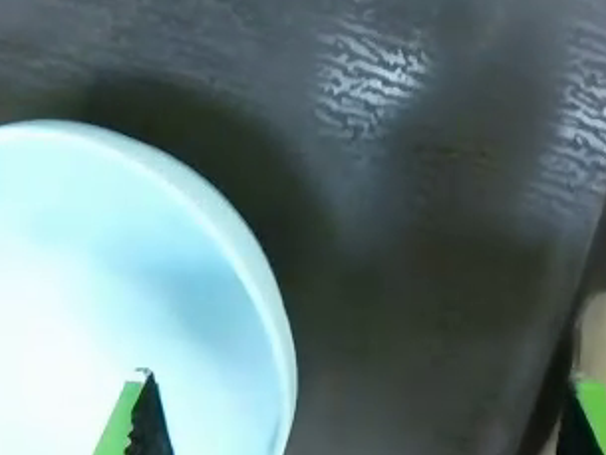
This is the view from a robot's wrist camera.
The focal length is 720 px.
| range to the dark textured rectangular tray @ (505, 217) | 0.18 meters. |
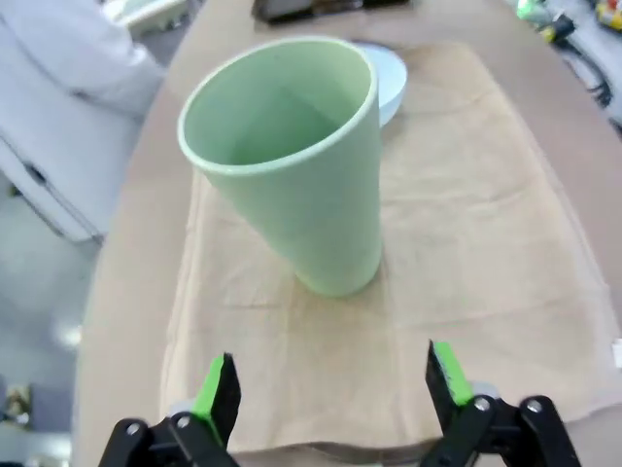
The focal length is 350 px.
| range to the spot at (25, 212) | 2.09 meters. |
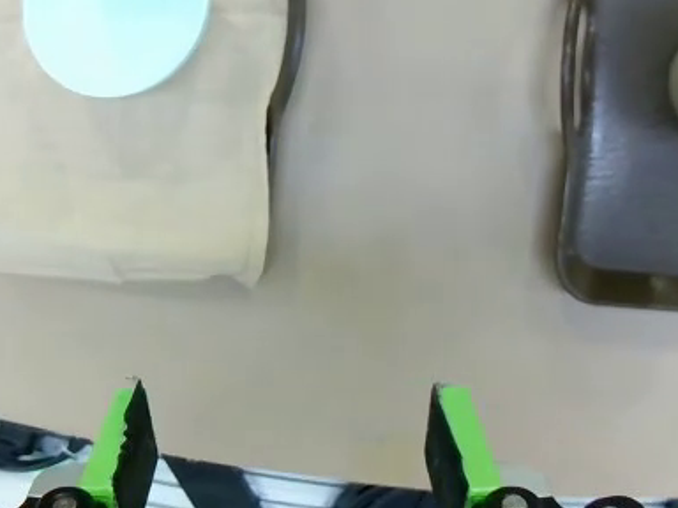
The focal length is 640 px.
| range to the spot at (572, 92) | 0.38 meters. |
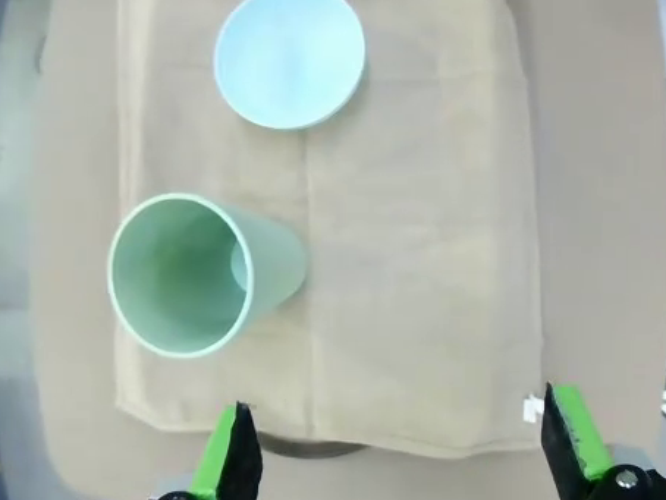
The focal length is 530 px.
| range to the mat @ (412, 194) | 0.40 meters. |
